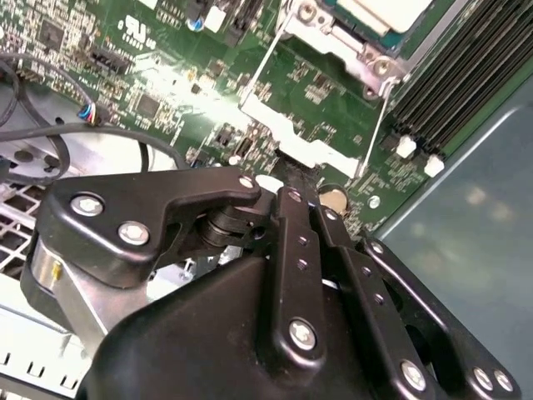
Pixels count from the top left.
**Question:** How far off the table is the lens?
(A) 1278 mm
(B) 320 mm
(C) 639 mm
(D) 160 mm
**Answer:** (D) 160 mm

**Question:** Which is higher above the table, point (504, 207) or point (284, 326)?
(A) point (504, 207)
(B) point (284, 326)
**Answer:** (B) point (284, 326)

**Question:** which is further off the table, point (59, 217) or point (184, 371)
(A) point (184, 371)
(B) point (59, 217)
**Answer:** (A) point (184, 371)

